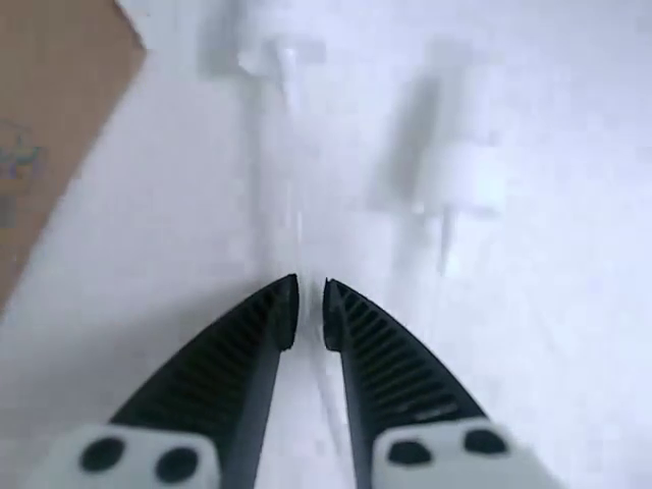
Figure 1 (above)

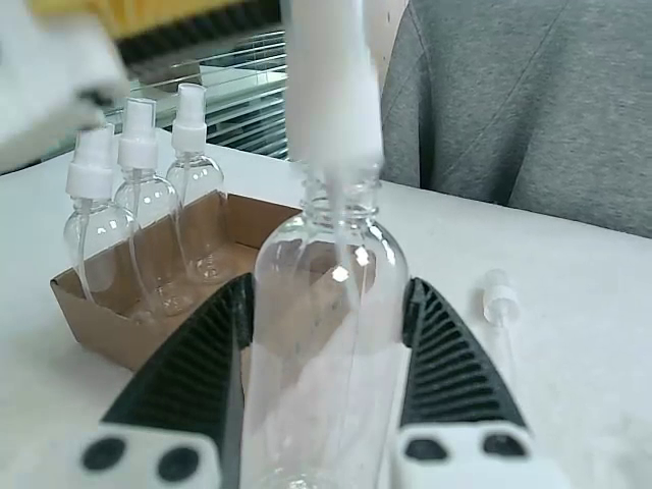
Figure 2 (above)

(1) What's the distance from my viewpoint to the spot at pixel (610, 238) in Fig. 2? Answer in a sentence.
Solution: It's 40.9 centimeters away.
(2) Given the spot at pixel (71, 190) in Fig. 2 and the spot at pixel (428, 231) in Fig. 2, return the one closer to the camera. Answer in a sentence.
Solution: The spot at pixel (71, 190) in Fig. 2 is nearer the lens.
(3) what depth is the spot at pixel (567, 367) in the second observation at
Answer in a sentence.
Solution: The depth is 28.0 centimeters.
